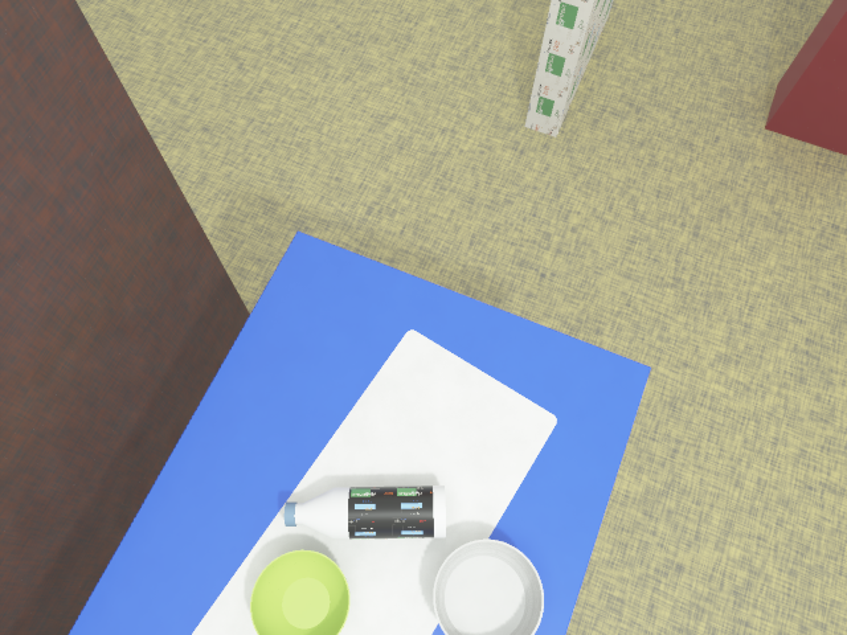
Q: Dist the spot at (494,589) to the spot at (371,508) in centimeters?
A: 19
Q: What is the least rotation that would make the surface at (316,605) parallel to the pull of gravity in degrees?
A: 90
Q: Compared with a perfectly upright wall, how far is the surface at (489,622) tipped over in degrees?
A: 90
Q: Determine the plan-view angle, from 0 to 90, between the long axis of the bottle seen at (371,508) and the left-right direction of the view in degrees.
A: 1
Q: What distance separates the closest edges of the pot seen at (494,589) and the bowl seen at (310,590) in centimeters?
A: 10
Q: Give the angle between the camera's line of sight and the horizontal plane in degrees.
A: 67
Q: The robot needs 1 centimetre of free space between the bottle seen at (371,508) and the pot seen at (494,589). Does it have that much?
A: yes
